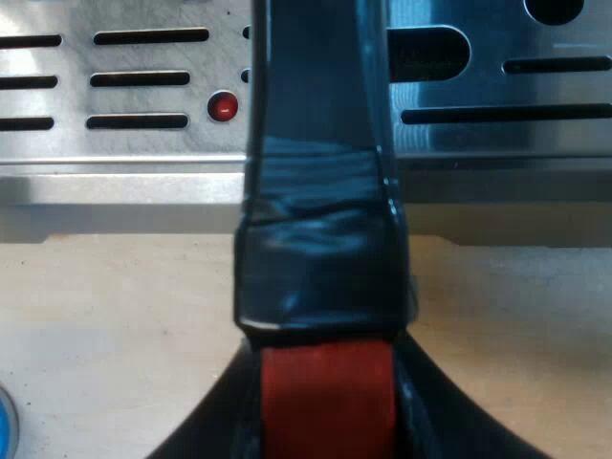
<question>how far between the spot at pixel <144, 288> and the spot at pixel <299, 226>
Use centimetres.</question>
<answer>17.9cm</answer>
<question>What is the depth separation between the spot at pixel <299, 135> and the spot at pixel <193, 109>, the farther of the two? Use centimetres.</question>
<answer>10.8cm</answer>
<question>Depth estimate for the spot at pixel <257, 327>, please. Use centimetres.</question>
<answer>8.9cm</answer>
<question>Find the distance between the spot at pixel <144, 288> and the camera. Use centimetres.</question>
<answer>25.4cm</answer>
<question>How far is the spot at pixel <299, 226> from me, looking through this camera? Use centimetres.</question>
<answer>9.2cm</answer>
